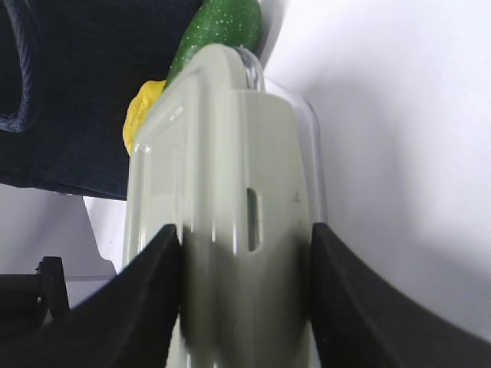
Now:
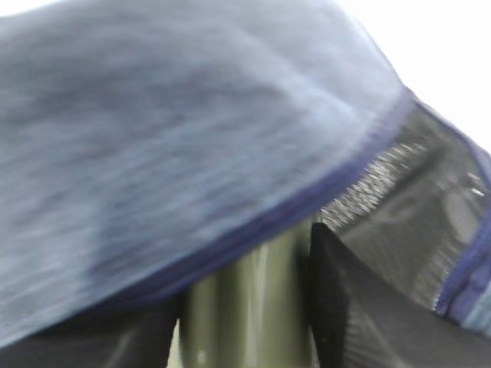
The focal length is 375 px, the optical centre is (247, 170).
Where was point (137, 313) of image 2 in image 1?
on the gripper
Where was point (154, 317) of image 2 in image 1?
on the gripper
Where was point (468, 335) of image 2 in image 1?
on the gripper
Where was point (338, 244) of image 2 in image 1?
on the gripper
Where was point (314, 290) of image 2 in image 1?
on the gripper
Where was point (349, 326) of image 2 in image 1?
on the gripper
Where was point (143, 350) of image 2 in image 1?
on the gripper
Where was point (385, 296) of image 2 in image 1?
on the gripper
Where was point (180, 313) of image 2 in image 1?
on the gripper
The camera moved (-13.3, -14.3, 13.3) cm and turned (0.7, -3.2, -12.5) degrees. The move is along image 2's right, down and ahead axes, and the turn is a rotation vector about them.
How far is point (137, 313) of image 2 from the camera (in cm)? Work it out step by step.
Same point in image 1: it moves with the camera, so can't triangulate
Estimated depth ≈ 7.2 cm
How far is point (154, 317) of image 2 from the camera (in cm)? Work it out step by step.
Same point in image 1: it moves with the camera, so can't triangulate
Estimated depth ≈ 8.2 cm
